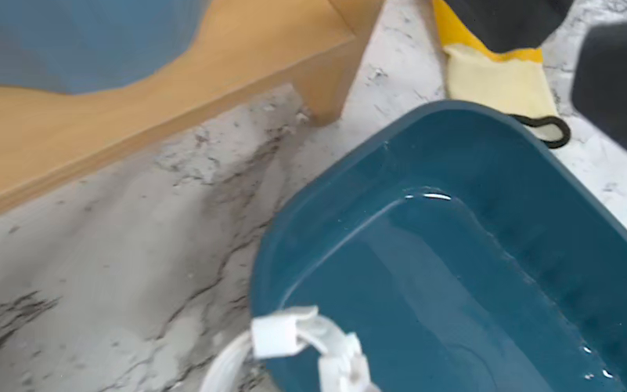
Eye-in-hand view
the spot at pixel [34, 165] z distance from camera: 7.2in
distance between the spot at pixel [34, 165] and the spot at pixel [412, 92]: 8.7in
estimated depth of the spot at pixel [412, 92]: 13.0in
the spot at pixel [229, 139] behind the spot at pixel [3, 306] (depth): 2.2in
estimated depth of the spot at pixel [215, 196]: 10.8in
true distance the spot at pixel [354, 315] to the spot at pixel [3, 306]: 6.0in
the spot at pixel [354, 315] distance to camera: 10.1in
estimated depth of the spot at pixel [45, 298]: 9.4in
